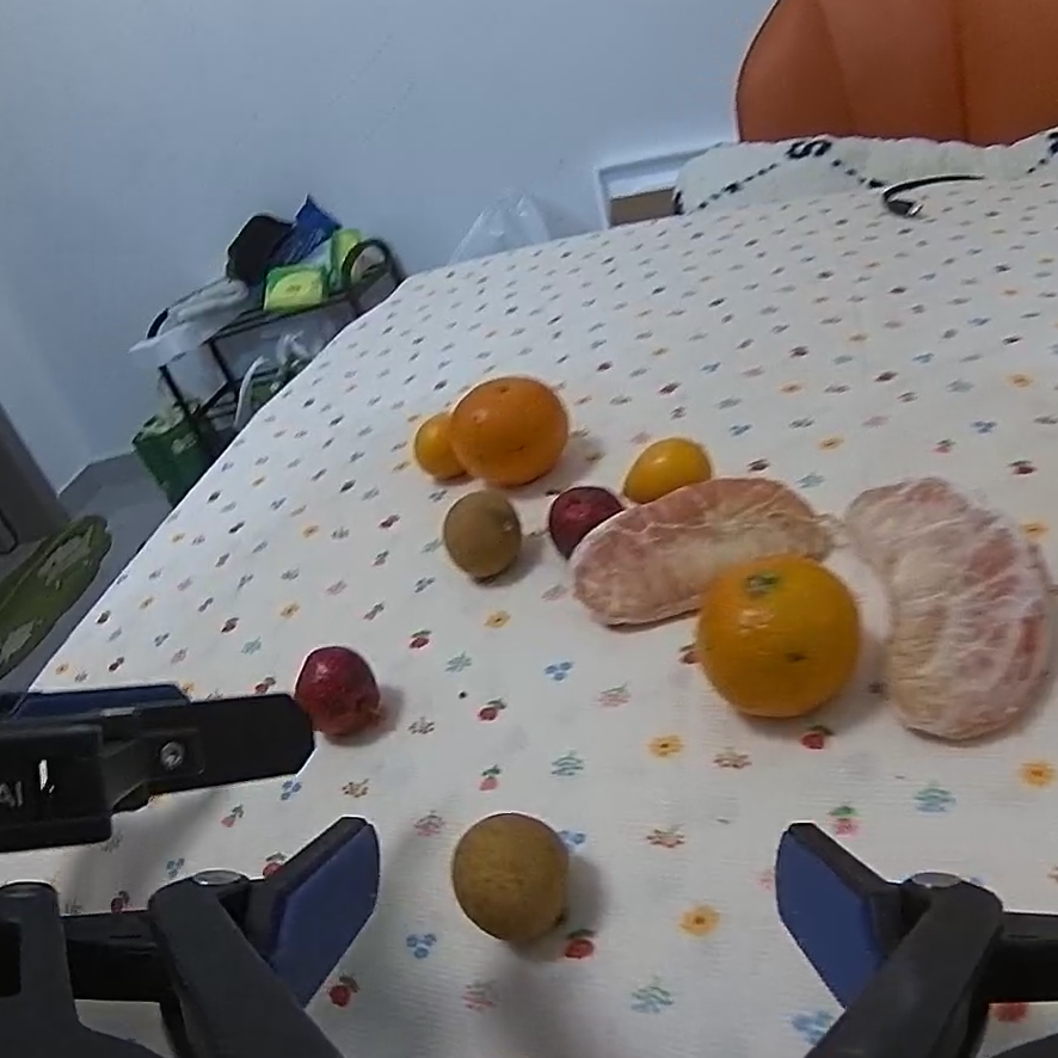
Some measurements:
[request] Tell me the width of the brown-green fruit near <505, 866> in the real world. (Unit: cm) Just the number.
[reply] 2.5
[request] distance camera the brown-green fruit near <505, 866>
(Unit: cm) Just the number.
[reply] 17.8
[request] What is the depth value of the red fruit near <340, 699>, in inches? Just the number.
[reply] 9.7
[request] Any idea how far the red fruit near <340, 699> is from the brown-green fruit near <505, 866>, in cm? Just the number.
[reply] 8.9
